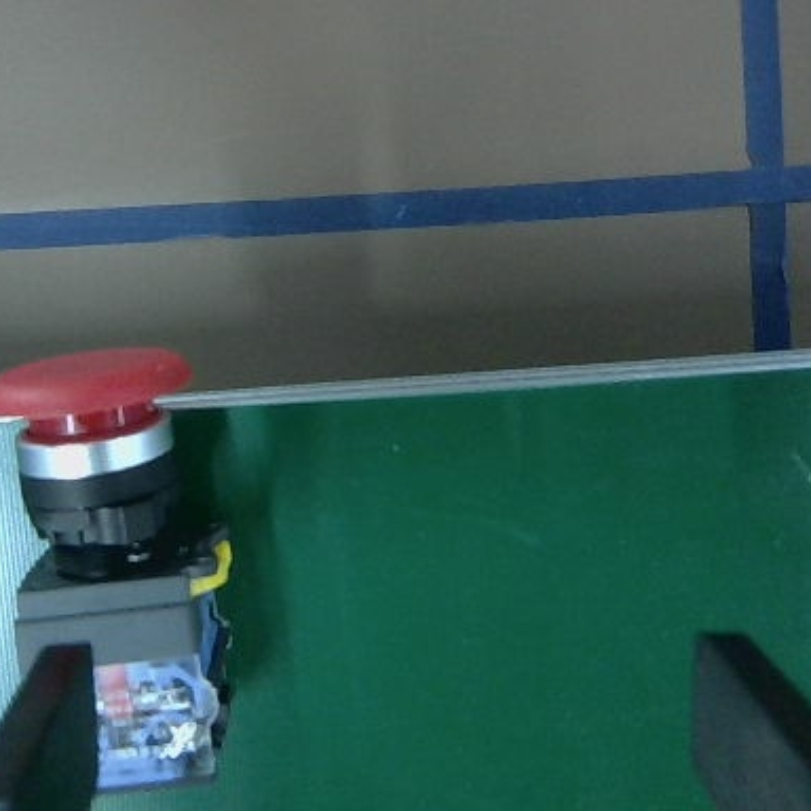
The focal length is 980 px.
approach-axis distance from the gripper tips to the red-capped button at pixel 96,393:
37 millimeters
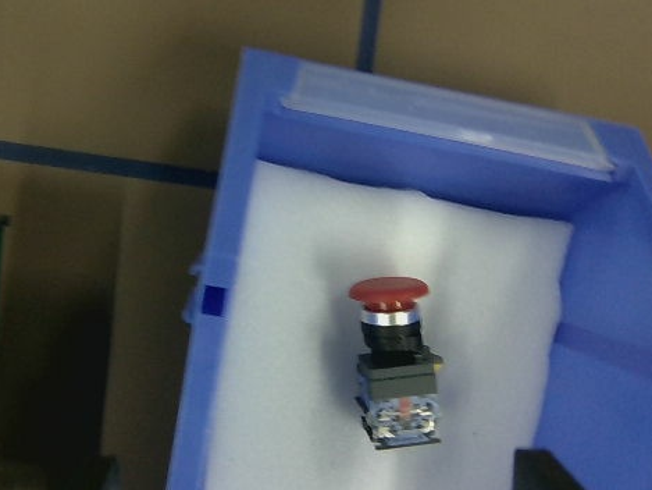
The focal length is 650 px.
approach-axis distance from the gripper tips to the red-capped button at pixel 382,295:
146 millimeters
